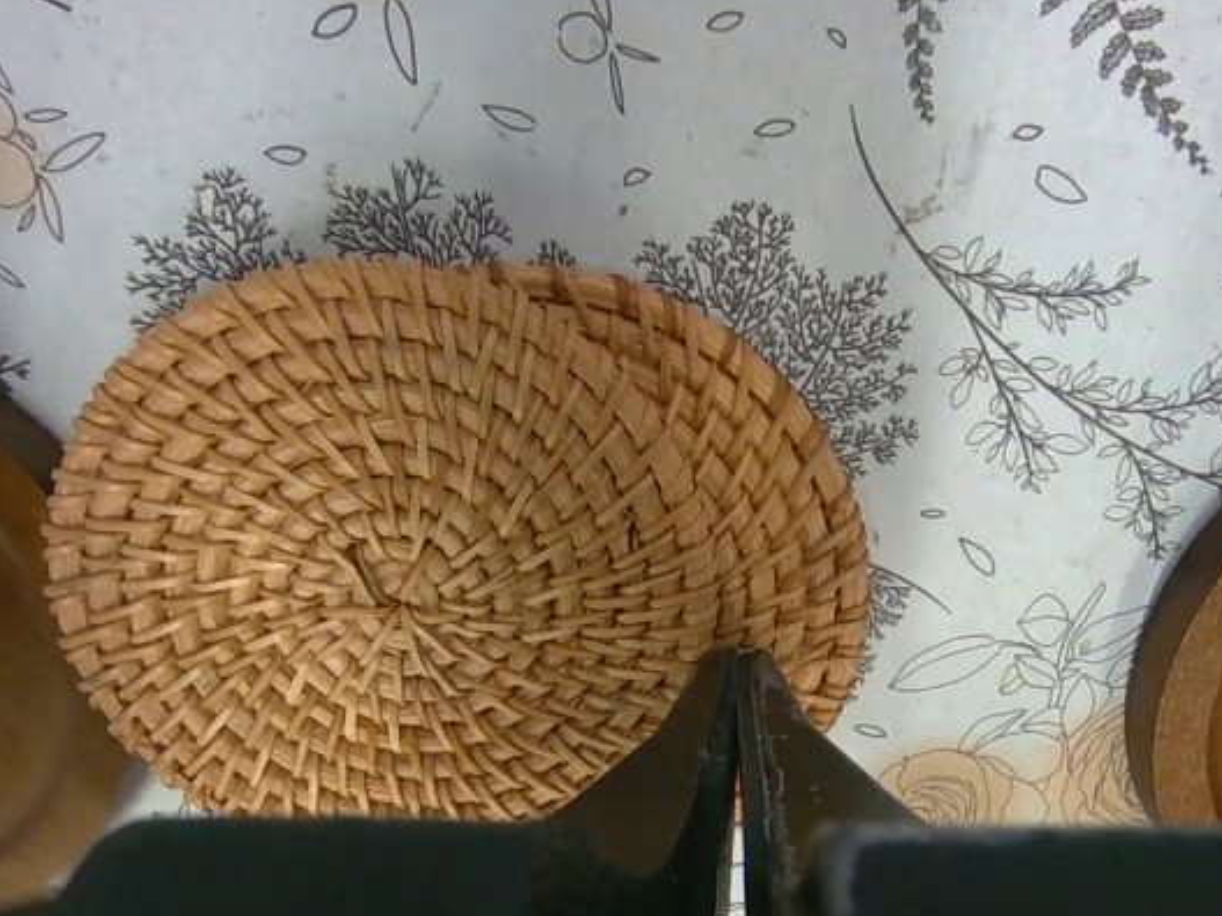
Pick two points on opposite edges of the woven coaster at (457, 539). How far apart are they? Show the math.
Physical span ≈ 12.2 cm
Edge pixels: (47, 531), (868, 550)
Span in the image = √((868 − 47)² + (550 − 531)²) = 821 px
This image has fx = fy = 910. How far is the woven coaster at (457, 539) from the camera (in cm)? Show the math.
Distance = focal length × physical span / span in the image = 910 × 12.2 / 821 = 13.5 cm
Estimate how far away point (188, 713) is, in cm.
14.0
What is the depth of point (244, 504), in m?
0.13
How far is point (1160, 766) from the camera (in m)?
0.16
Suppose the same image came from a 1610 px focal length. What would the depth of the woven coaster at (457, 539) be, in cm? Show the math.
Distance = focal length × physical span / span in the image = 1610 × 12.2 / 821 = 23.9 cm
